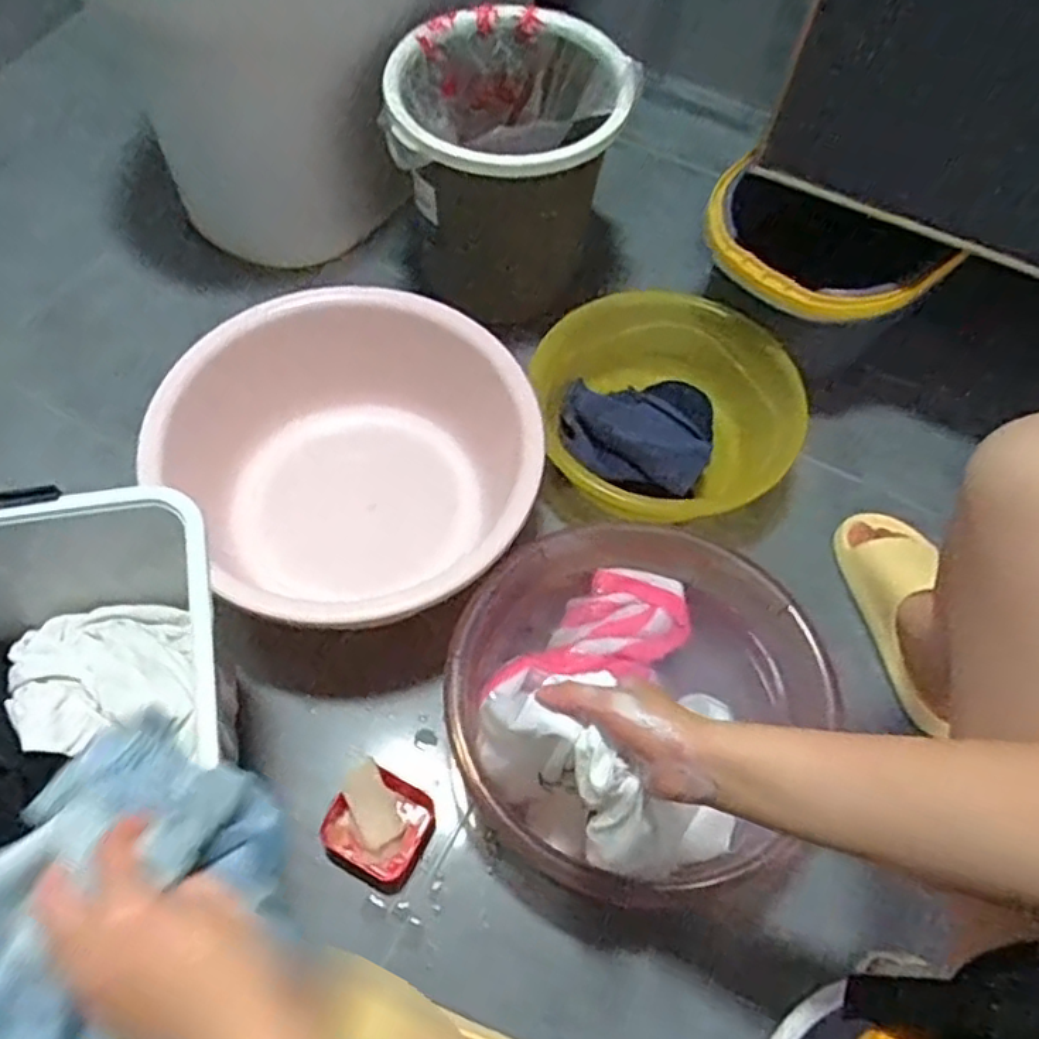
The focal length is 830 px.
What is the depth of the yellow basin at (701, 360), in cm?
96.1
